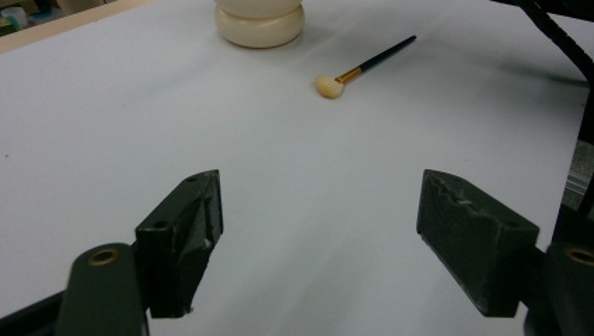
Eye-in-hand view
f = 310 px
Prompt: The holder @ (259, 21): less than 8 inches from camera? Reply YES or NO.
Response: NO.

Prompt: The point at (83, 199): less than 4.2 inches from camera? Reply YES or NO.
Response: NO.

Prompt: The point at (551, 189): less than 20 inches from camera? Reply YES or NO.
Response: YES.

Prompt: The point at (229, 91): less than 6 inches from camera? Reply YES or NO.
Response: NO.

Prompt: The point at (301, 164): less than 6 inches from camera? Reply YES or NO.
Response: NO.

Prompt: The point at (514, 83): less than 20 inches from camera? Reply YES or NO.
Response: YES.

